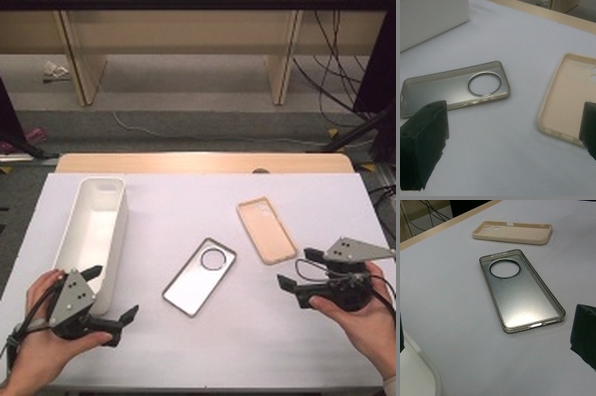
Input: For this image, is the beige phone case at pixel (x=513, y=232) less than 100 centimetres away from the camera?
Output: Yes.
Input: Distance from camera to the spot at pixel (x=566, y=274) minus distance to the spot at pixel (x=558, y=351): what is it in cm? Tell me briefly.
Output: It's 9.9 centimetres deeper.
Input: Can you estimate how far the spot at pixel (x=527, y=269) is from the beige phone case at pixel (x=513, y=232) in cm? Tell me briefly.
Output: Looks like 14.6 centimetres.
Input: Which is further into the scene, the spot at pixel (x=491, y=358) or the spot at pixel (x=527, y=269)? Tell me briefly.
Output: That would be the spot at pixel (x=527, y=269).
